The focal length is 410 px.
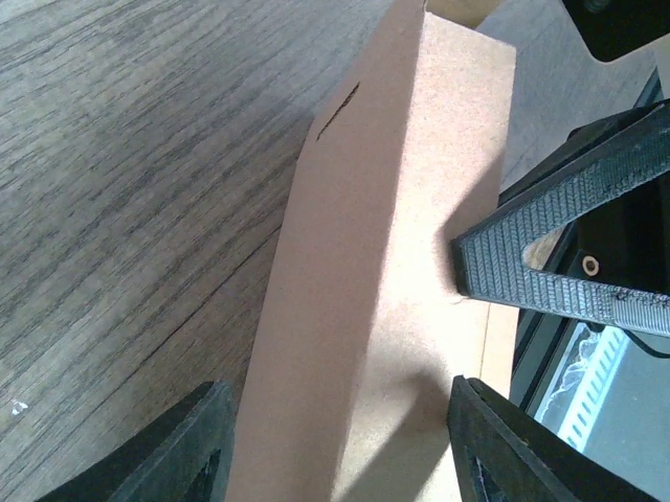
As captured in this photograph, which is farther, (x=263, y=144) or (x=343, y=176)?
(x=263, y=144)

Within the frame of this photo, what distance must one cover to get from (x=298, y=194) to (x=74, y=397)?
0.430 feet

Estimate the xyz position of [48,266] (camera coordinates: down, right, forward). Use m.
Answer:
(0.005, -0.120, 0.168)

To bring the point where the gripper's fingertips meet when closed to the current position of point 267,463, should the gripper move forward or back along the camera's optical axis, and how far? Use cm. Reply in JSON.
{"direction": "forward", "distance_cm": 4.0}

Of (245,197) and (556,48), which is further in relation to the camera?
(556,48)

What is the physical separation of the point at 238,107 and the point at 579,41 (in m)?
0.35

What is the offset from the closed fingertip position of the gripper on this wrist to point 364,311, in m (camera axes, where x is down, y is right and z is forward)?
(-0.021, 0.005, 0.002)

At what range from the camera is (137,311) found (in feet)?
0.60

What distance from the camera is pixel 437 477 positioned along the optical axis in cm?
9.4

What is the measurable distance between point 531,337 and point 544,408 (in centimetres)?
5.7

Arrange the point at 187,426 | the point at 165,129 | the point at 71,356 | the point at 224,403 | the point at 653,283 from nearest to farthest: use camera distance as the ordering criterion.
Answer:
the point at 187,426, the point at 224,403, the point at 653,283, the point at 71,356, the point at 165,129

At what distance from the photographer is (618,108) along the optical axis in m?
0.41

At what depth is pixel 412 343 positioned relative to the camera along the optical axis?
0.10m

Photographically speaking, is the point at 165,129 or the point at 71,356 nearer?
the point at 71,356

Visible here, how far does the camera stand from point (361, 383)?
3.57 inches

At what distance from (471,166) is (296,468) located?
0.09 metres

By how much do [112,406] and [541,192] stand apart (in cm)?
18.4

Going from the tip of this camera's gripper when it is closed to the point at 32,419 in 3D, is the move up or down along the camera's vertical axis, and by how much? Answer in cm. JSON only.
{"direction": "down", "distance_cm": 3.1}

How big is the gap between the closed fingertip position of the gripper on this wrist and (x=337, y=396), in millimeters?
3

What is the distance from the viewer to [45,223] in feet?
0.55

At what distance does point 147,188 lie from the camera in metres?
0.19

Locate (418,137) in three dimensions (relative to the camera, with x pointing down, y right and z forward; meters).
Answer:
(-0.029, 0.019, 0.101)

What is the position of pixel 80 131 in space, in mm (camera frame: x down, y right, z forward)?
(-54, -113, 177)

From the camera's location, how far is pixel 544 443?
0.206ft

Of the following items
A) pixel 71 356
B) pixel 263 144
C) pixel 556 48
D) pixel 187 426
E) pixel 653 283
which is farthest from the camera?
pixel 556 48

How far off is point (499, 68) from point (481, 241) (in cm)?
5.2

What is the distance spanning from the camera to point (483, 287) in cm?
9.5
